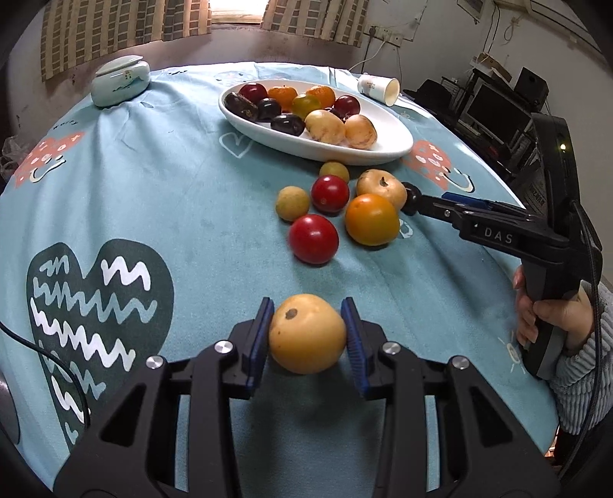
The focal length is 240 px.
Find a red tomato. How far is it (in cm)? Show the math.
Location: (313, 239)
Opposite edges: (288, 233), (338, 246)
Apparent size = sqrt((338 - 288)^2 + (246 - 233)^2) = 52 px
True size ≈ 3.3 cm
Depth = focal length * true size / apparent size = 240 * 3.3 / 52 = 15.2 cm
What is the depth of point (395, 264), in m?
0.171
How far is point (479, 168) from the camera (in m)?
0.340
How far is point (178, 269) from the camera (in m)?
0.133
